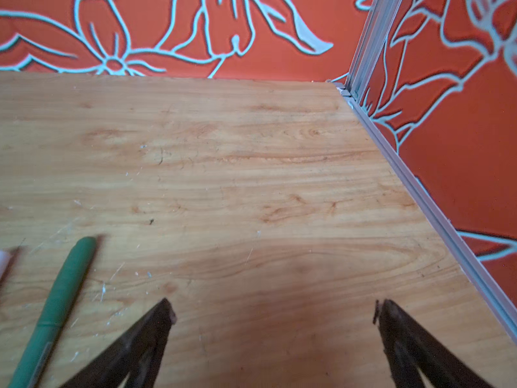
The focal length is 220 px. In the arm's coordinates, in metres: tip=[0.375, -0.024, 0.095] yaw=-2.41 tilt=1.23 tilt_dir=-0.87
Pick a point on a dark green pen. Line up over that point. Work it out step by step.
Dark green pen: at (63, 294)
Going straight down, the gripper lands at: (262, 348)
Offset right in the image ≈ -0.138 m
Offset up in the image ≈ 0.026 m
Image right, in the arm's axes = (cos(yaw), sin(yaw)) = (cos(-2.41), sin(-2.41)) = (-0.744, -0.668)
Image up, in the arm's axes = (-sin(yaw), cos(yaw)) = (0.668, -0.744)
Move = offset right × image right + offset up × image up = -0.138 × (-0.744, -0.668) + 0.026 × (0.668, -0.744) = (0.120, 0.073) m
New position = tip + move = (0.375, -0.024) + (0.120, 0.073) = (0.495, 0.049) m
Length of the move = √(0.120² + 0.073²) = 0.140 m
Lined up before moving (within 0.02 m)? 0.140 ≥ 0.02, so no
